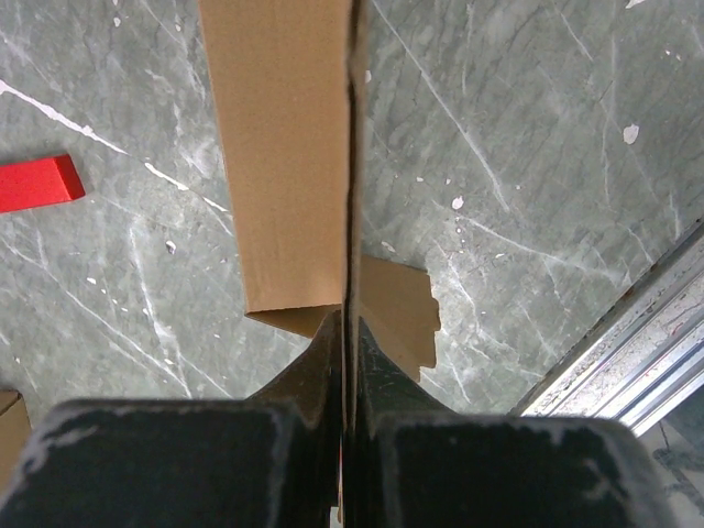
<question>Depth reading at the red block at [39, 182] in mm?</question>
<answer>270 mm.</answer>
<question>What is the depth value of the surface at [662, 174] in mm?</question>
<answer>259 mm.</answer>
<question>Looking at this photo, what's the depth of the surface at [284, 149] in mm?</question>
<answer>168 mm.</answer>
<question>depth from camera for the surface at [546, 350]
Give it in mm.</question>
<answer>313 mm.</answer>
<question>Report the depth value at the surface at [616, 300]. Give it in mm.</question>
<answer>294 mm.</answer>
<question>Does the surface at [509, 366] appear deeper in the image than the surface at [99, 129]? Answer yes or no.</question>
<answer>Yes.</answer>
<question>What depth does the camera see the surface at [311, 382] at in mm?</question>
<answer>87 mm.</answer>
